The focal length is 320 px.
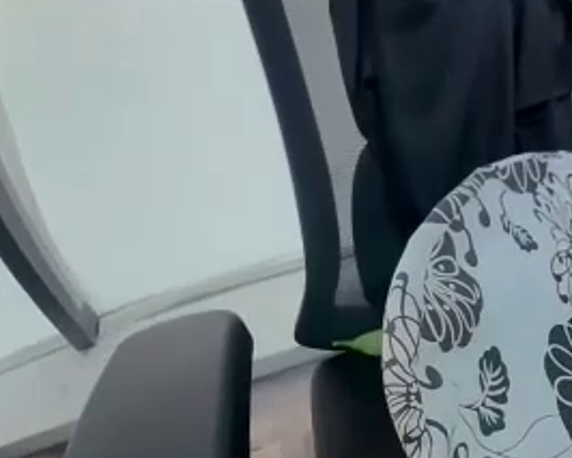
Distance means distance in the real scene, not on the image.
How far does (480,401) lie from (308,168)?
27.4 centimetres

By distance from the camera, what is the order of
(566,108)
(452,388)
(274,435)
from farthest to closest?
1. (274,435)
2. (566,108)
3. (452,388)

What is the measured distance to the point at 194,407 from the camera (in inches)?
5.26

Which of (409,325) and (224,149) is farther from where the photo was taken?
(224,149)

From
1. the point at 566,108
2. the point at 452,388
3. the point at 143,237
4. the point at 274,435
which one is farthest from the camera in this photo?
the point at 143,237

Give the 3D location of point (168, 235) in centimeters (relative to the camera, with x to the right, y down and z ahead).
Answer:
(-35.6, 1.2, 106.1)

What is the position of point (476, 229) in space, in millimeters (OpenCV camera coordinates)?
(88, -3, 138)

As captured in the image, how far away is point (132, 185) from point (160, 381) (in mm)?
907

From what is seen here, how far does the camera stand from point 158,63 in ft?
2.659

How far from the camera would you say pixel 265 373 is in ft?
3.042

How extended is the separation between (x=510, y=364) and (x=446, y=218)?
0.075m

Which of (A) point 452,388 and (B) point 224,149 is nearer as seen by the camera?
(A) point 452,388

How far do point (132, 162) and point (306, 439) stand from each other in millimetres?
887

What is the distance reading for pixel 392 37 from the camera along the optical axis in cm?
28.3

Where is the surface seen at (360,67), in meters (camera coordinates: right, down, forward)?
(0.058, -0.151, 0.298)

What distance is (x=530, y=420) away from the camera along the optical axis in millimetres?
93

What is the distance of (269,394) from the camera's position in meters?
0.915

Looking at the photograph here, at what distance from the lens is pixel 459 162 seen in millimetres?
305

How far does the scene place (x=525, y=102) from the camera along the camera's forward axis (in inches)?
11.16

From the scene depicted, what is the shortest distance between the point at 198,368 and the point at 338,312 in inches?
10.23

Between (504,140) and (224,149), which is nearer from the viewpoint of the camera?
(504,140)

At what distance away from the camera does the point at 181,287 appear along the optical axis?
1.156m

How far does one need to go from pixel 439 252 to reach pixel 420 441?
0.081 metres
